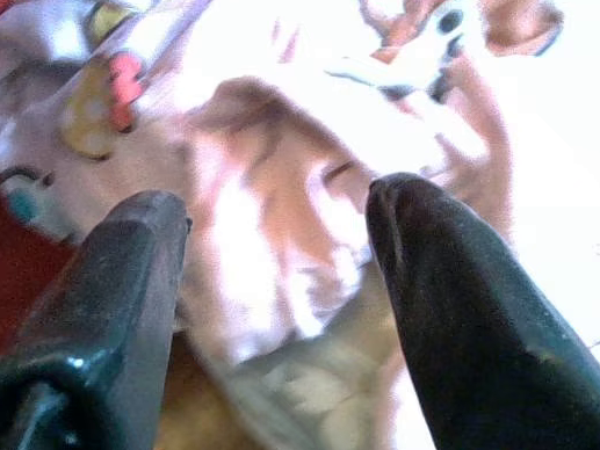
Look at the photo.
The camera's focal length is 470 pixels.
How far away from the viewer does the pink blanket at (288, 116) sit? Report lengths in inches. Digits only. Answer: 10.7
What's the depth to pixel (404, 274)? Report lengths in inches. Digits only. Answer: 3.4
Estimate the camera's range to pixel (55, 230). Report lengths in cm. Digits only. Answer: 37.2
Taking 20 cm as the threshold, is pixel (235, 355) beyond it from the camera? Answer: Yep.
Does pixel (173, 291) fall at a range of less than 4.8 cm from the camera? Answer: Nope.
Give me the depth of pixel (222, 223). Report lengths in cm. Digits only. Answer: 27.0
